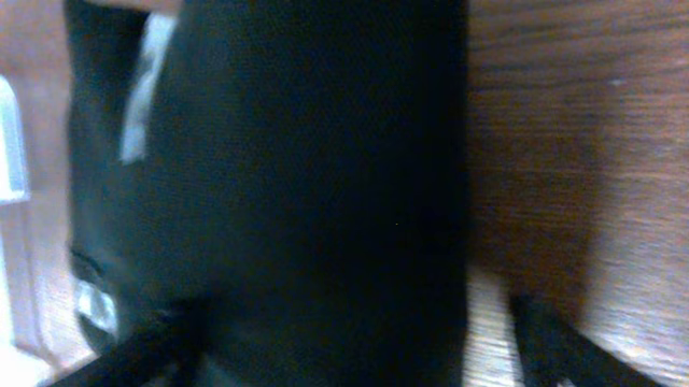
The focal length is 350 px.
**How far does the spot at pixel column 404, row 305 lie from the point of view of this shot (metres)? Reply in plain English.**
Measured from the camera, the spot at pixel column 404, row 305 is 0.108m away.

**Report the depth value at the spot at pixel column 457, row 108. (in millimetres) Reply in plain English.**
From the viewpoint of this photo, the spot at pixel column 457, row 108 is 98mm away.

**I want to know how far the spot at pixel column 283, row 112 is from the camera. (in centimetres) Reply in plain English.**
The spot at pixel column 283, row 112 appears at a camera distance of 11.4cm.

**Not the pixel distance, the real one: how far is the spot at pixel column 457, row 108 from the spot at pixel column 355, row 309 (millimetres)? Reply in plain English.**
The segment joining the spot at pixel column 457, row 108 and the spot at pixel column 355, row 309 has a length of 69mm.

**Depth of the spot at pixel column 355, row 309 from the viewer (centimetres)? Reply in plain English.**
Relative to the camera, the spot at pixel column 355, row 309 sits at a depth of 11.4cm.

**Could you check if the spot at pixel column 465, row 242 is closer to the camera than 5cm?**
no

